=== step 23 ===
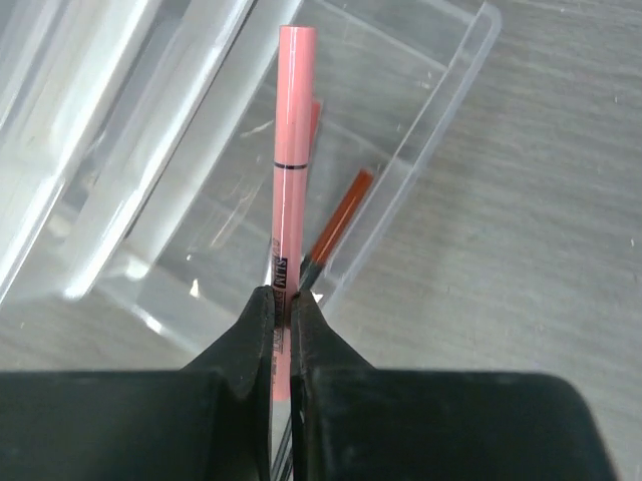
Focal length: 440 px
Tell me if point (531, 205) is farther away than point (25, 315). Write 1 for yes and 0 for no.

0

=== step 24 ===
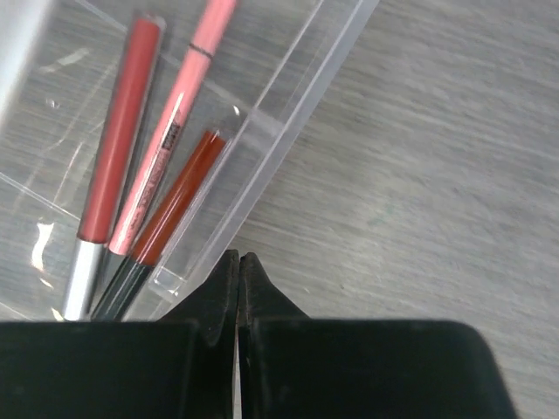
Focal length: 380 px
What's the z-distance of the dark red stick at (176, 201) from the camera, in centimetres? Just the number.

16.2

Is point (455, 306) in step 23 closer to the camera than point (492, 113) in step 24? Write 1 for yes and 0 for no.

0

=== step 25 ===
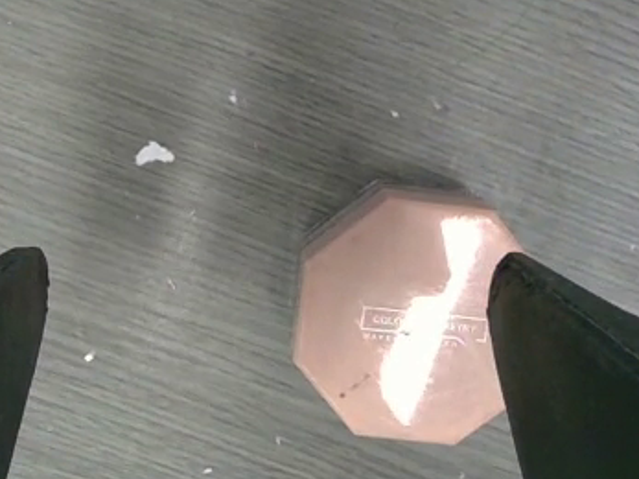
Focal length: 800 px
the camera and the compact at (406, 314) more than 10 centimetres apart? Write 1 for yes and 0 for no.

1

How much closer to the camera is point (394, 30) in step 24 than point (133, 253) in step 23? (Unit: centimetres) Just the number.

14.1

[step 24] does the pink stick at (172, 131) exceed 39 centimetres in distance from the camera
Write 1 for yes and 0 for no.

0

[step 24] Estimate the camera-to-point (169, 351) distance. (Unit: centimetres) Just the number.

3.3

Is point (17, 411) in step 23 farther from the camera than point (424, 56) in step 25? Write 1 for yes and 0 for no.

0

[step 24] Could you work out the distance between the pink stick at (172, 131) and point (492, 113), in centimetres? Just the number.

13.6

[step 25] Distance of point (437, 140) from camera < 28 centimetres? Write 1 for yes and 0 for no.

1

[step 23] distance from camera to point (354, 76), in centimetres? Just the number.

27.6

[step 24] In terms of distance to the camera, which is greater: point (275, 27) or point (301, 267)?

point (301, 267)

